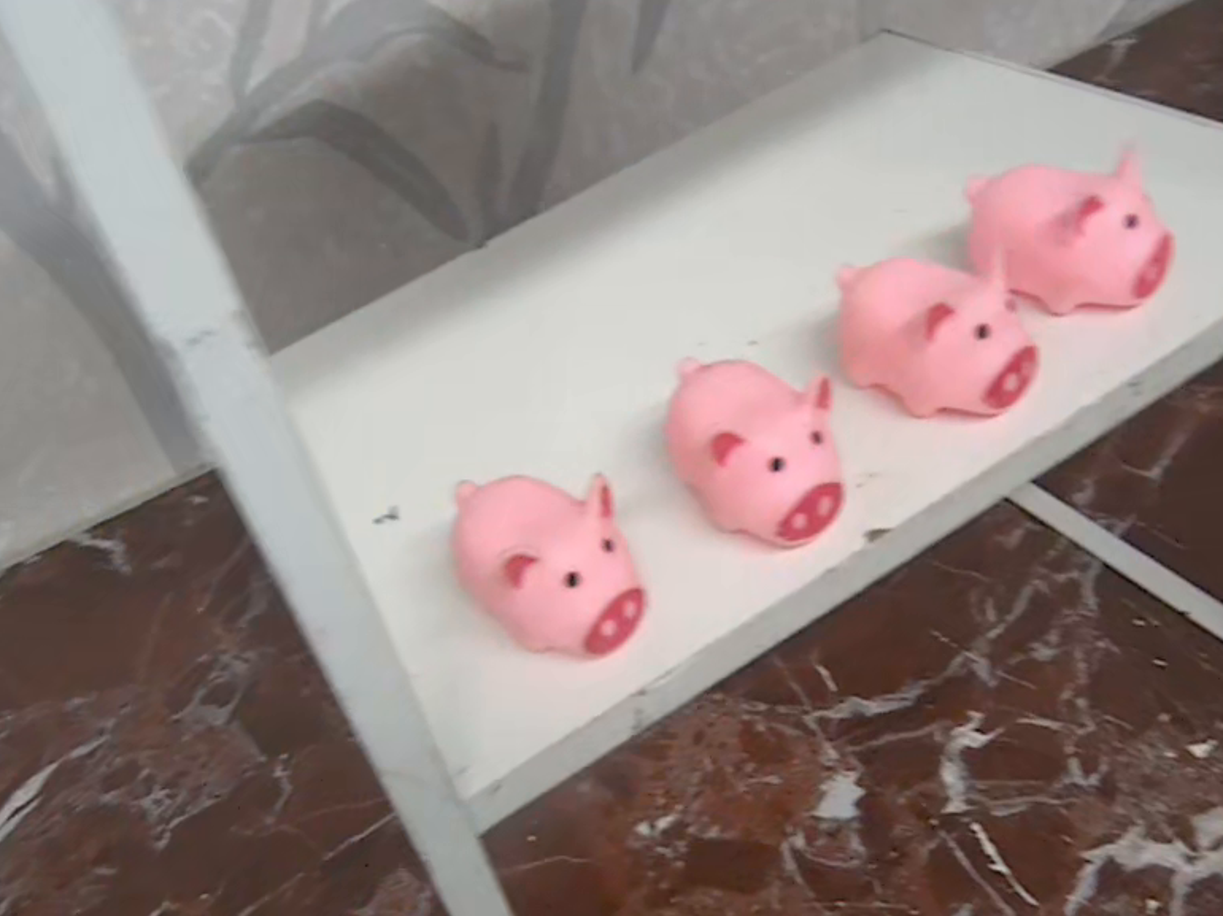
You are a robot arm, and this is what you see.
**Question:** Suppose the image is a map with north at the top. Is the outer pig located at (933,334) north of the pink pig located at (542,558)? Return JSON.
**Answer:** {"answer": "yes"}

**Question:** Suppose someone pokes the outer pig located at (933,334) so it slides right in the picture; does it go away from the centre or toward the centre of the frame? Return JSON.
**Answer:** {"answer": "away from the centre"}

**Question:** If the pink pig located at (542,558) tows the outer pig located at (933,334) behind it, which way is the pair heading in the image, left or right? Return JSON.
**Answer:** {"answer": "left"}

